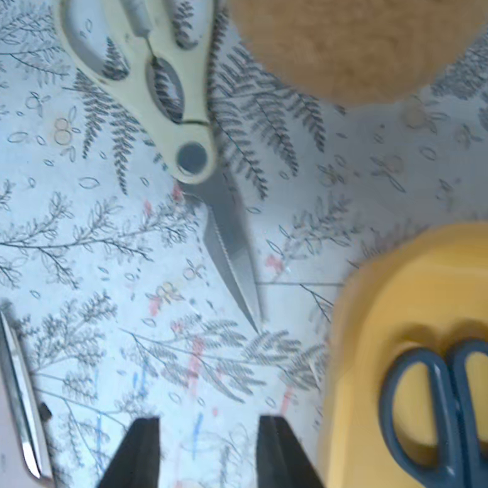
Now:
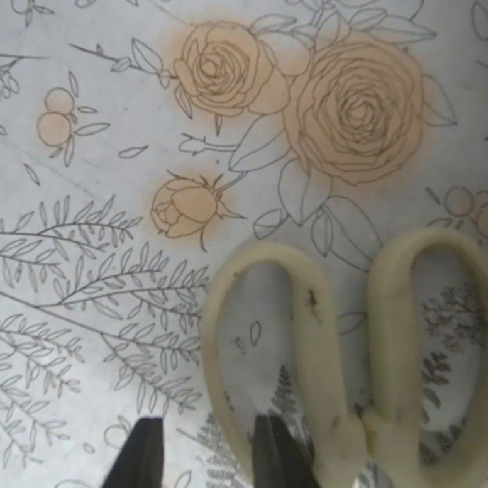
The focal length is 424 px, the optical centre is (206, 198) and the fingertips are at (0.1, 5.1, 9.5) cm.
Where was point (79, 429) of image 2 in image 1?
[12, 105]
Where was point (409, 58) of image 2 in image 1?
out of view
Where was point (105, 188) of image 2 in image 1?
out of view
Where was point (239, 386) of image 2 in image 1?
[88, 53]
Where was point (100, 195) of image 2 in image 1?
out of view
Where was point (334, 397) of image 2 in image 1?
[123, 25]
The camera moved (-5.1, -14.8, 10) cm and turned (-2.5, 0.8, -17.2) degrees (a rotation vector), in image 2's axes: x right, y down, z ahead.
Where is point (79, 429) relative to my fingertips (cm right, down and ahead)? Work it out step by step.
In image 1: (12, 105)
Lens distortion: small
With the camera's turn undone = (12, 105) rotated by (2.5, -0.8, 17.2) degrees = (42, 30)
Parallax in y = 30 − 429 = -399 px
Pixels from centre = 30 − 198 = -168 px
Depth = (focal length × move down − pixels from centre × move ahead) / parallax = (424 × (-14.8) − (-168) × 10) / (-399) = (-6275.2 − (-1680)) / (-399) = -4595.2 / (-399) = 11.5 cm
Right of the camera ≈ -3.5 cm
Down from the camera ≈ 5.8 cm
From the fingertips = (right, down, depth) − fingertips = (-3.5, 5.8, 11.5) − (0.1, 5.1, 9.5) = (-3.6, 0.7, 2.0) cm
Between the fingers? maybe
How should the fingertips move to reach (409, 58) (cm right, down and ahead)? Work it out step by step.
In image 1: out of view, so can't triangulate
Depth by eye ≈ 12.4 cm
Right of the camera ≈ 5.9 cm
Down from the camera ≈ -3.8 cm
From the fingertips = (right, down, depth) − fingertips = (5.9, -3.8, 12.4) − (0.1, 5.1, 9.5) = (5.8, -8.9, 2.9) cm
Between the fingers? no
